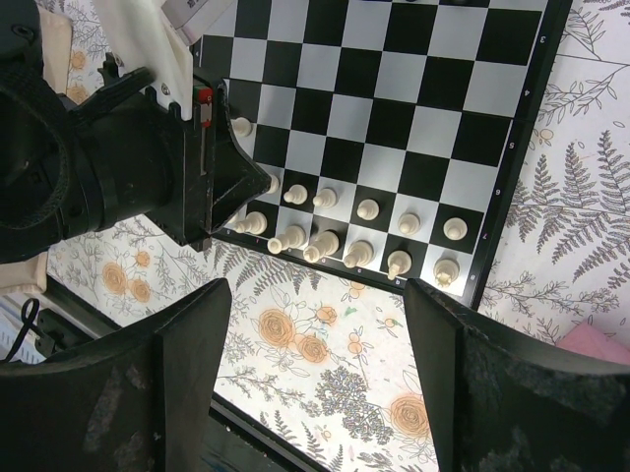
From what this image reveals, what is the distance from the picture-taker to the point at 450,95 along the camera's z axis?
262 millimetres

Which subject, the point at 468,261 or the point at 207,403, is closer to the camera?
the point at 207,403

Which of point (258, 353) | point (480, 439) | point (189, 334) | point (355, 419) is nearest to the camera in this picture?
point (480, 439)

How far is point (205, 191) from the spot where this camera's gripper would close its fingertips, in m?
0.106

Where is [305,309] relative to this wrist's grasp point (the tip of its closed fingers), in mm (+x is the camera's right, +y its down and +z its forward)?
(-11, 45, 210)

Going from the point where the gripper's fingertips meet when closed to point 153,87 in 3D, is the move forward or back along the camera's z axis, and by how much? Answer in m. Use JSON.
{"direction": "forward", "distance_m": 0.037}

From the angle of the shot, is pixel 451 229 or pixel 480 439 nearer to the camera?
pixel 480 439

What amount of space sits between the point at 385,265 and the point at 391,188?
0.200 feet

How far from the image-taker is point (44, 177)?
15.6 centimetres

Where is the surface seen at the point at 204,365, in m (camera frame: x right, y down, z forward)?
(-0.035, 0.038, 0.118)

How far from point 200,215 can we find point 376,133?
14.3cm

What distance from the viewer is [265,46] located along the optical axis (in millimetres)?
305

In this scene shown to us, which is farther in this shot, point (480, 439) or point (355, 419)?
point (355, 419)

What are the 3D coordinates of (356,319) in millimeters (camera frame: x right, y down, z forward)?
(34, 70, 342)

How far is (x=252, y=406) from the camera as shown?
40.9 centimetres

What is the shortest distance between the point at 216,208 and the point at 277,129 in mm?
103

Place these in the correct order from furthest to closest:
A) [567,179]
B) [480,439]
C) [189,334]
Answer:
[567,179] > [189,334] > [480,439]

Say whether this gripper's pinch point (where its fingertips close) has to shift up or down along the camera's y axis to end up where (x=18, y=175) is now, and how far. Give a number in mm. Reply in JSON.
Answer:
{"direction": "up", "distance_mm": 43}

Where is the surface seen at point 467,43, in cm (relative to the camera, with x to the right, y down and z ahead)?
(9.8, -13.0, 25.2)

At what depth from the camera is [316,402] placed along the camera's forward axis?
37.6 cm

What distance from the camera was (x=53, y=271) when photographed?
494 millimetres

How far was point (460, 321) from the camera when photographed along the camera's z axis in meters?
0.097

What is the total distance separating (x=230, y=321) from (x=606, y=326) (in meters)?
0.321

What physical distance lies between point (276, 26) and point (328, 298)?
0.229 m

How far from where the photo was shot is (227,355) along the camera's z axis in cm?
40.8

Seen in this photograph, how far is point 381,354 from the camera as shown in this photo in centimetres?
33.9

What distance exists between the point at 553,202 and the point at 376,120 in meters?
0.137
